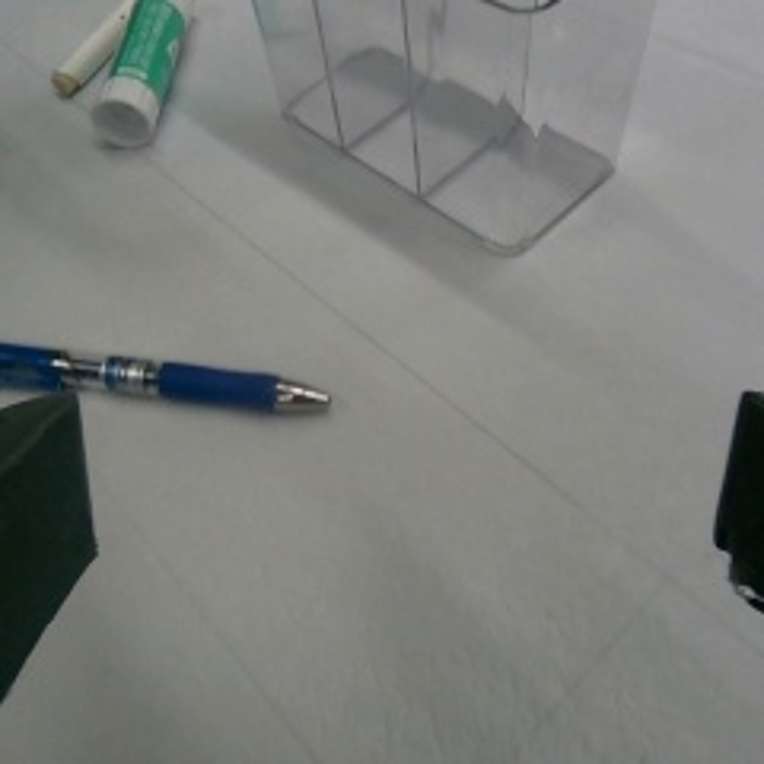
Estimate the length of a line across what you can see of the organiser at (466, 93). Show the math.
True size ≈ 12.2 cm
Edges: (300, 125), (622, 125)
Size in the image = 622 - 300 = 322 px
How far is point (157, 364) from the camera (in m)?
0.220
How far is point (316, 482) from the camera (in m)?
0.200
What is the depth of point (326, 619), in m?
0.180
